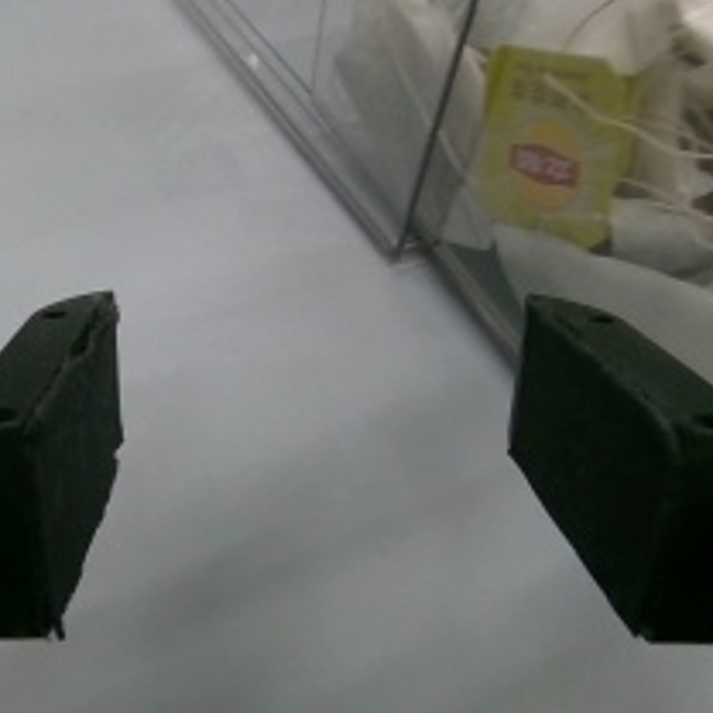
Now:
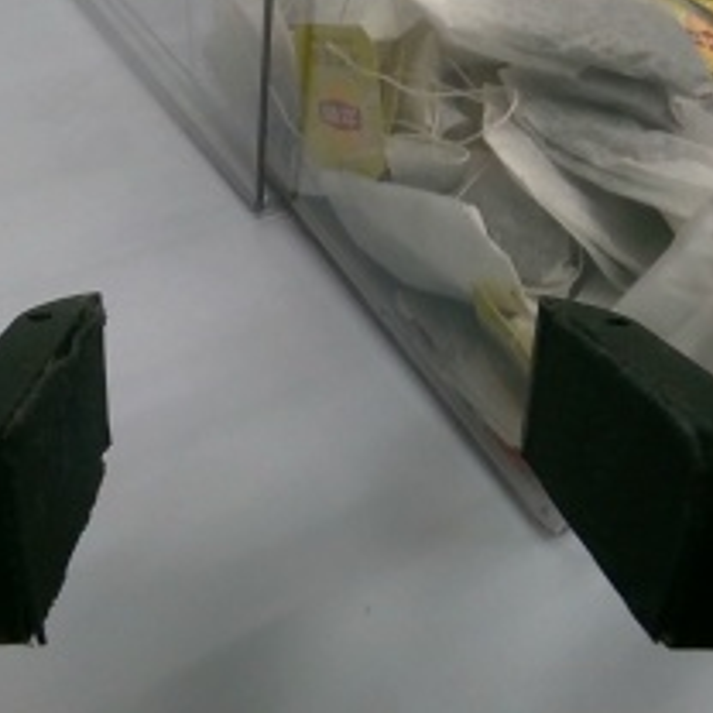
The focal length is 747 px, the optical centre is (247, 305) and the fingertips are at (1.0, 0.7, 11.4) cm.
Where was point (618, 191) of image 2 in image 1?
out of view
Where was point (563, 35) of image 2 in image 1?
out of view
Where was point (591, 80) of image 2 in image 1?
out of view
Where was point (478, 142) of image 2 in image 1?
out of view
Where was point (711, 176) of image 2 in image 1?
out of view
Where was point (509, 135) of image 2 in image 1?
out of view
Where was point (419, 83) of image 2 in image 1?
[667, 137]
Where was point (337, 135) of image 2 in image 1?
[534, 188]
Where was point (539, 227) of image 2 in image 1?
out of view
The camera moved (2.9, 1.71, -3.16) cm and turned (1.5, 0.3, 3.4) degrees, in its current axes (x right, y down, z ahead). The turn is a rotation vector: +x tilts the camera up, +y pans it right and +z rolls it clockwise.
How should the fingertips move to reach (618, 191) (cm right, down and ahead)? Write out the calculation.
In image 1: out of view, so can't triangulate
Estimated depth ≈ 13.2 cm
Right of the camera = (x − centre x) × depth / focal length = (618 − 247) × 13.2 / 747 = 6.6 cm
Down from the camera = (y − centre y) × depth / focal length = (191 − 305) × 13.2 / 747 = -2.0 cm
Offset = (right, down, depth) − fingertips = (6.6, -2.0, 13.2) − (1.0, 0.7, 11.4) = (5.6, -2.7, 1.8) cm
If I closed now, would that point be between the fingertips? no
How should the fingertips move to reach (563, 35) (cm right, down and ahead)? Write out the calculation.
In image 1: out of view, so can't triangulate
Estimated depth ≈ 13.1 cm
Right of the camera = (x − centre x) × depth / focal length = (563 − 247) × 13.1 / 747 = 5.5 cm
Down from the camera = (y − centre y) × depth / focal length = (35 − 305) × 13.1 / 747 = -4.7 cm
Offset = (right, down, depth) − fingertips = (5.5, -4.7, 13.1) − (1.0, 0.7, 11.4) = (4.5, -5.4, 1.7) cm
If I closed now, would that point be between the fingertips? no
